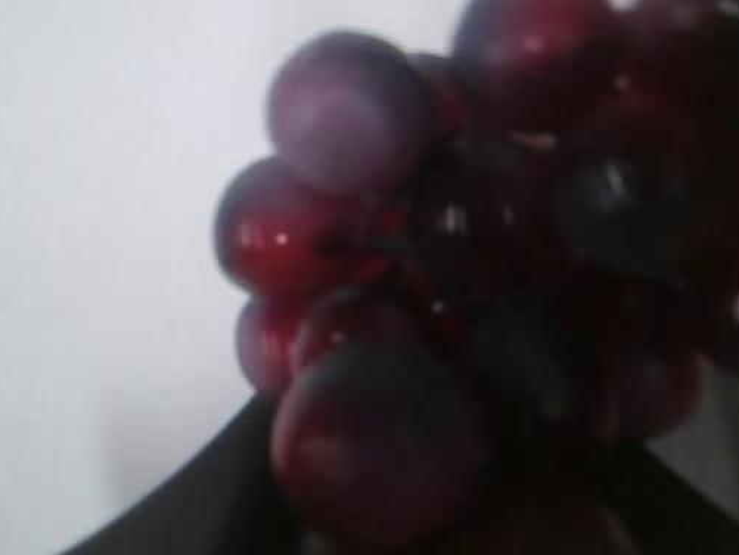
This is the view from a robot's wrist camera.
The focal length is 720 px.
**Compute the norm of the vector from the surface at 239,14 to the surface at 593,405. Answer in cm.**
Approx. 8.9cm

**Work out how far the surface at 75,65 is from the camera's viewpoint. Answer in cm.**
Approx. 13.2cm

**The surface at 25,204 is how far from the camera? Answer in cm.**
Approx. 13.9cm

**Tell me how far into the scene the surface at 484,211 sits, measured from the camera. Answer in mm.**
Approx. 85mm

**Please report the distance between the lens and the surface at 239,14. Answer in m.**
Approx. 0.126m

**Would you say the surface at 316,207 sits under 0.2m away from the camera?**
Yep

